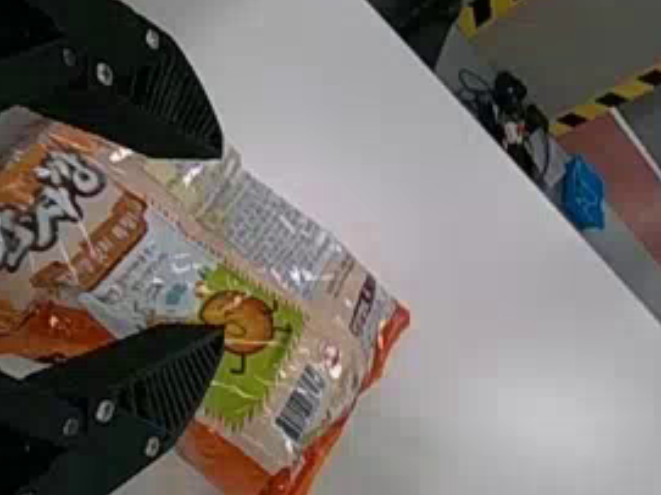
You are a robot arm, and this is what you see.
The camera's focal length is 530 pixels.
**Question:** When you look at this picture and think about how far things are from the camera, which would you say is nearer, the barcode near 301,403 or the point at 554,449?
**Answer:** The barcode near 301,403 is nearer.

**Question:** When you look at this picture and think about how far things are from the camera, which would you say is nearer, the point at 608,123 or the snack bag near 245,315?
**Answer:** The snack bag near 245,315 is nearer.

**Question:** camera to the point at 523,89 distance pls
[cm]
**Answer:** 214.1 cm from the camera.

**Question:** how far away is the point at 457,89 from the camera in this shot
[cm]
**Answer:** Roughly 196.5 cm from the viewpoint.

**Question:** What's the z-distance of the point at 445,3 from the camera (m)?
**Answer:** That's 1.312 m.

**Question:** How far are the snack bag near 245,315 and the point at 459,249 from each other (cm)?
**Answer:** roughly 26.0 cm

